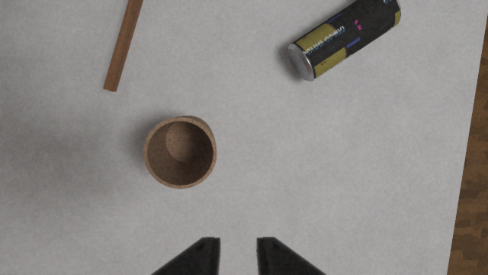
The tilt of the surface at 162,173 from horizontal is 89 degrees.
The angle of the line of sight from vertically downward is 9 degrees.
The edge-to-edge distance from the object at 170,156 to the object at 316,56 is 133 mm.
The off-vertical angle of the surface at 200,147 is 90 degrees.
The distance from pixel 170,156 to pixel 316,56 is 217 mm.
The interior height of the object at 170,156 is 95 mm.
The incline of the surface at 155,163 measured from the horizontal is 89 degrees.
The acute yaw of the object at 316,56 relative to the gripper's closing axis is 33 degrees.
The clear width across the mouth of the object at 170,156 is 64 mm.
